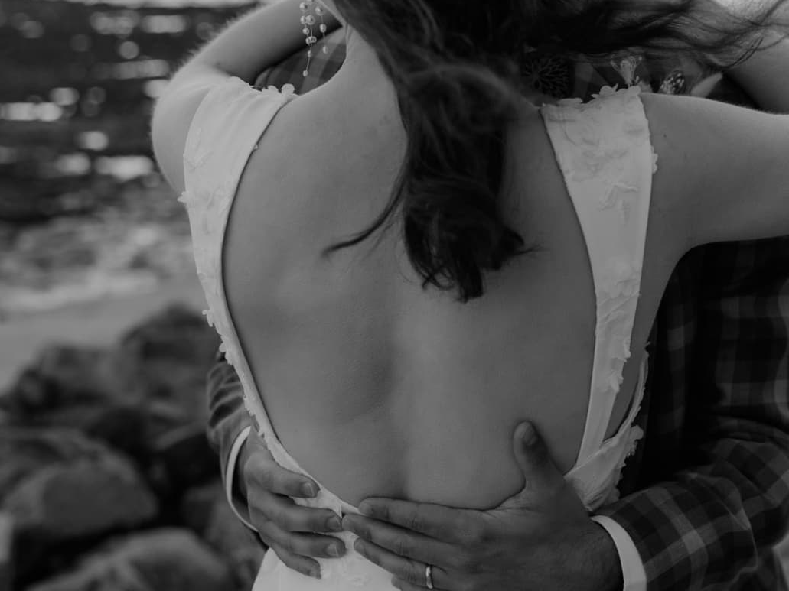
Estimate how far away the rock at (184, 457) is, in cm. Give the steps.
Opposite edges: (178, 425), (178, 501)
Real span ~ 31.5 cm
Span in the image = 501 - 425 = 76 px
Focal length ~ 1280 px
Depth = focal length * real span / span in the image = 1280 * 31.5 / 76 = 530.5 cm
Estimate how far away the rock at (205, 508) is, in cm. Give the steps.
Opposite edges: (214, 478), (189, 529)
Real span ~ 22.3 cm
Span in the image = sqrt((214 - 189)**2 + (529 - 478)**2) = 57 px
Depth = focal length * real span / span in the image = 1280 * 22.3 / 57 = 500.8 cm
